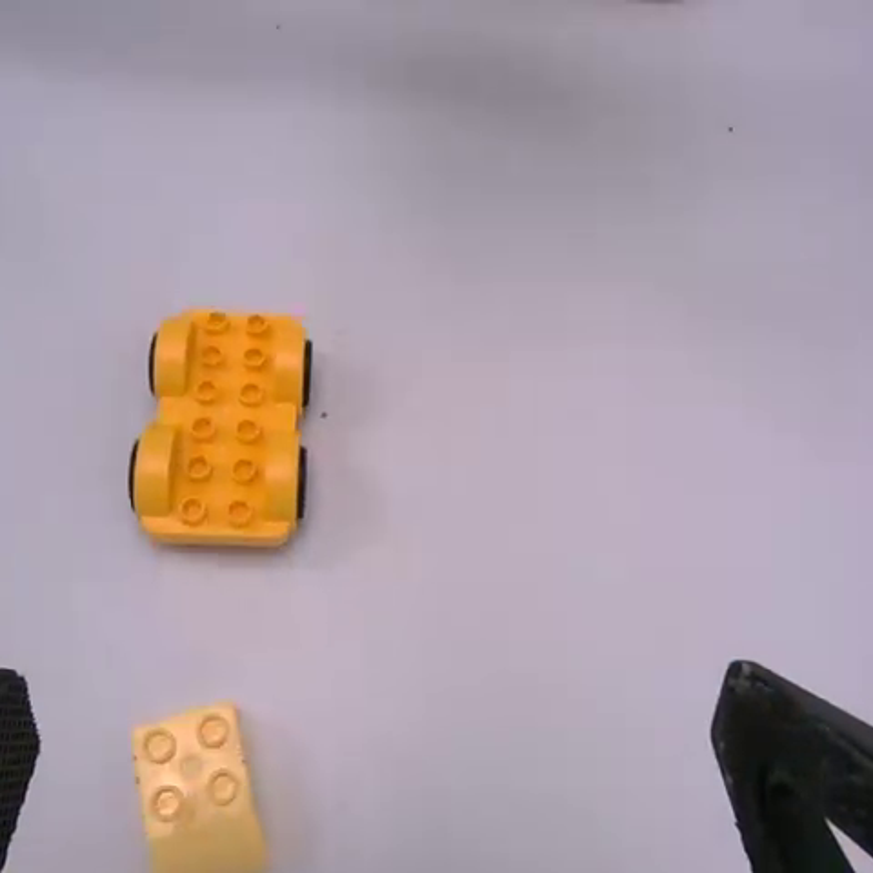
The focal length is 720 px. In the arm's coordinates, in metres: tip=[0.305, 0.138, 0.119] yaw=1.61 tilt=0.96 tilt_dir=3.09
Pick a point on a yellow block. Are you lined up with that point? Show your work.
Yellow block: at (200, 817)
Going straight down, the gripper lands at: (317, 780)
Offset right in the picture ≈ -0.035 m
Offset up in the picture ≈ -0.012 m
Picture right, in the arm's axes = (cos(yaw), sin(yaw)) = (cos(1.61), sin(1.61)) = (-0.039, 0.999)
Picture up, in the arm's axes = (-sin(yaw), cos(yaw)) = (-0.999, -0.039)
Move = offset right · picture right + offset up · picture up = -0.035 · (-0.039, 0.999) + (-0.012) · (-0.999, -0.039) = (0.013, -0.034) m
Goal = tip + move = (0.305, 0.138) + (0.013, -0.034) = (0.318, 0.104) m
Length of the move = √(0.013² + (-0.034)²) = 0.036 m
Lined up (within 0.02 m)? 0.036 ≥ 0.02, so no
